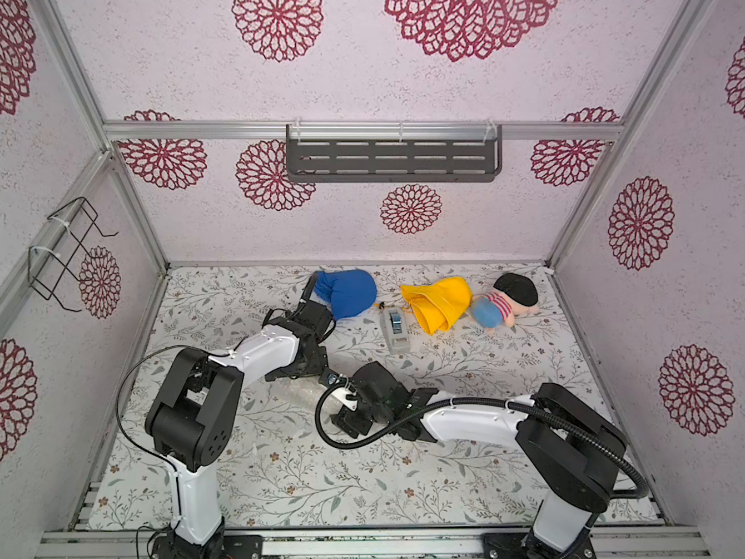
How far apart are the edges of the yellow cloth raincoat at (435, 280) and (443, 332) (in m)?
0.152
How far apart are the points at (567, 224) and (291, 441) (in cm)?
95.0
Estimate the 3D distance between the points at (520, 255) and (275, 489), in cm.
96.9
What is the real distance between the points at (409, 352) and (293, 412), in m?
0.325
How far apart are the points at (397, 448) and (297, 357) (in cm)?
34.1
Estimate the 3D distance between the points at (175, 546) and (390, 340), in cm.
61.7
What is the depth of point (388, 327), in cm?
105.1
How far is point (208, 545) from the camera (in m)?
0.654
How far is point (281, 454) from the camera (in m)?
0.881
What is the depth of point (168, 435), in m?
0.519
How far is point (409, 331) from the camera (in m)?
1.083
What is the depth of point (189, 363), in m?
0.529
